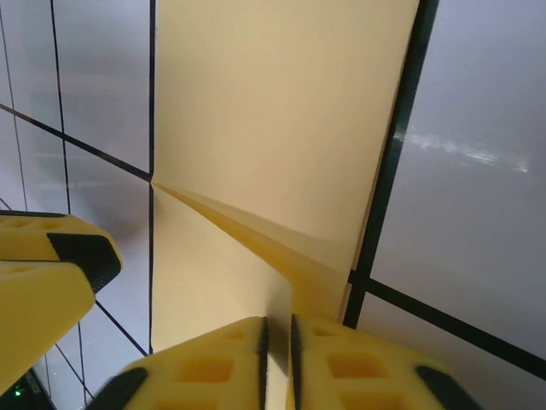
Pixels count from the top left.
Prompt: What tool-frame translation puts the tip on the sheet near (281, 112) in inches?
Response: right 0.0 inches, then up 2.1 inches, then forward 1.1 inches

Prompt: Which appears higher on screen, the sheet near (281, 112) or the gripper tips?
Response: the sheet near (281, 112)

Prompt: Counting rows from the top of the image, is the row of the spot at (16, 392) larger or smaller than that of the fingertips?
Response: larger

